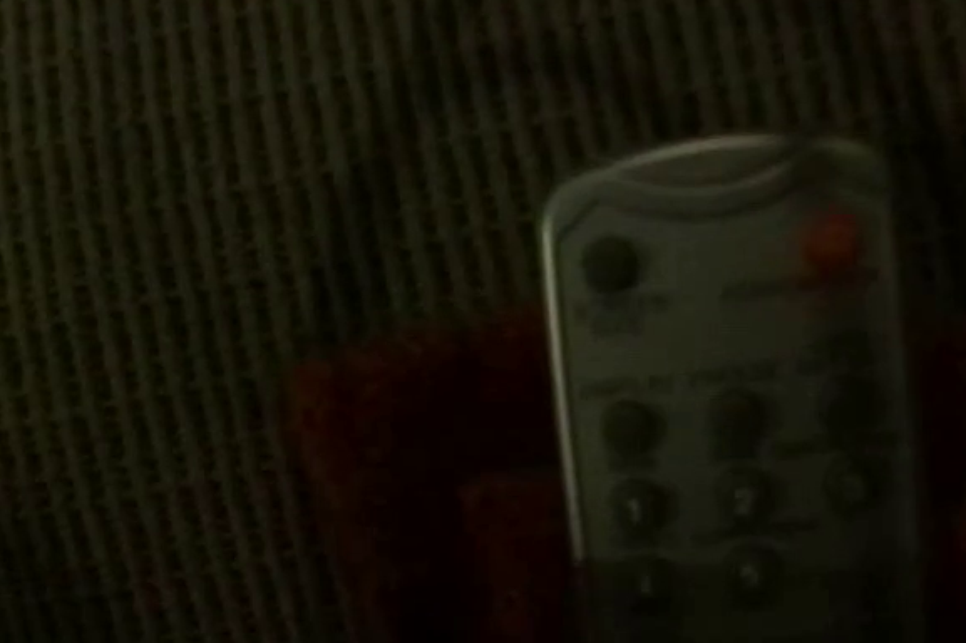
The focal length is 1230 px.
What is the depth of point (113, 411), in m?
0.206
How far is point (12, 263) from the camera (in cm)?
20.7
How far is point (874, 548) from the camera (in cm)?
14.7
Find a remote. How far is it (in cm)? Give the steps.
Position in the image: (720, 241)
Opposite edges: (574, 545), (920, 507)
Span in pixels = sqrt((920 - 574)**2 + (545 - 507)**2) = 348 px
Actual span ~ 4.2 cm
Depth = focal length * actual span / span in pixels = 1230 * 4.2 / 348 = 14.8 cm
